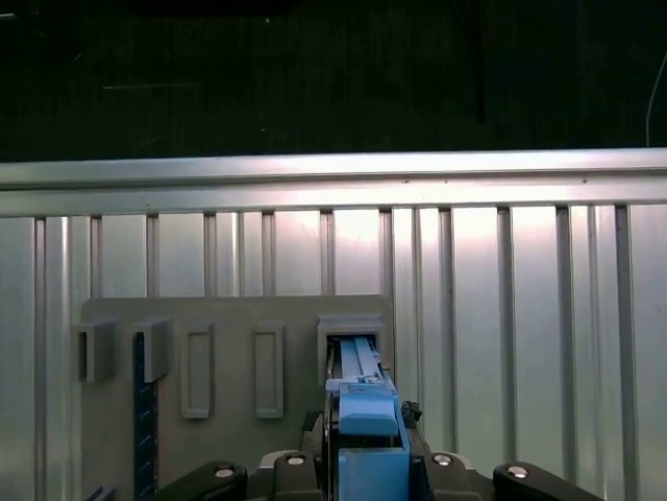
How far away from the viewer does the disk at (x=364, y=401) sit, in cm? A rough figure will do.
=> 13
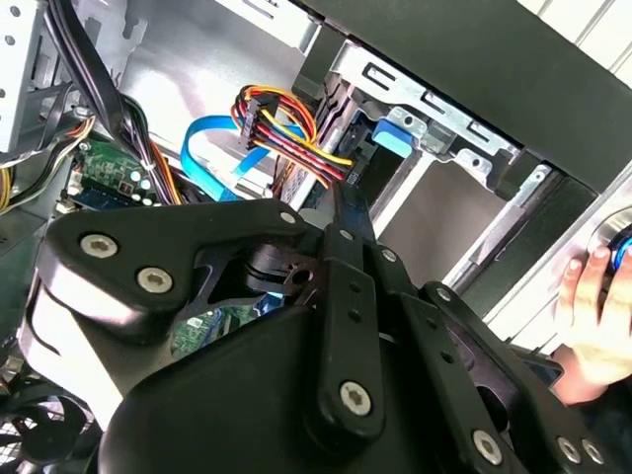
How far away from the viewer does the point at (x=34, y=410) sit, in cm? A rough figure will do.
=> 33
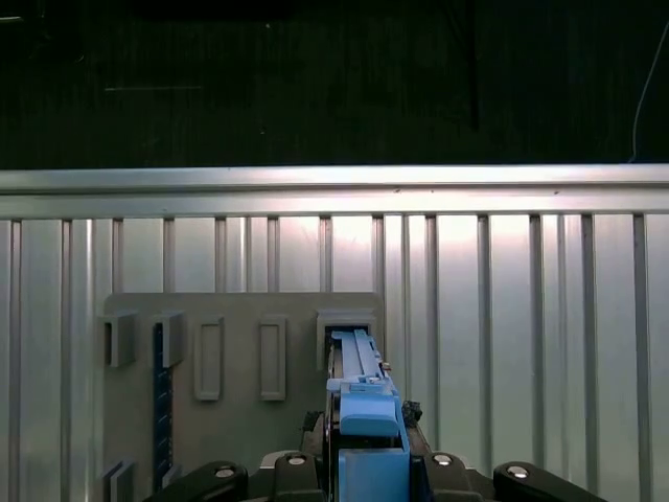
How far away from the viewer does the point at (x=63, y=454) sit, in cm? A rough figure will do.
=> 31
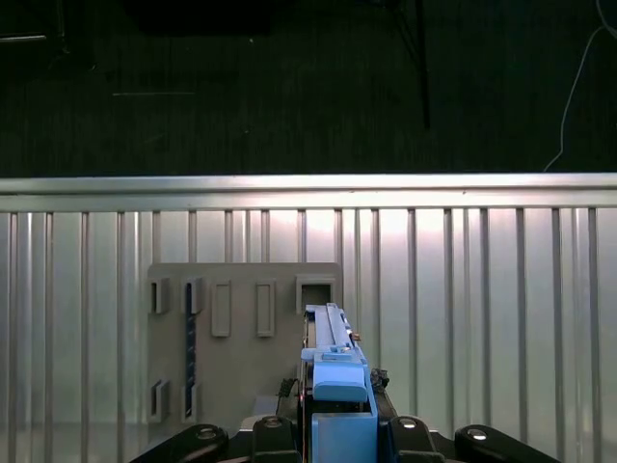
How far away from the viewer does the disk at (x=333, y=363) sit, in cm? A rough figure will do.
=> 14
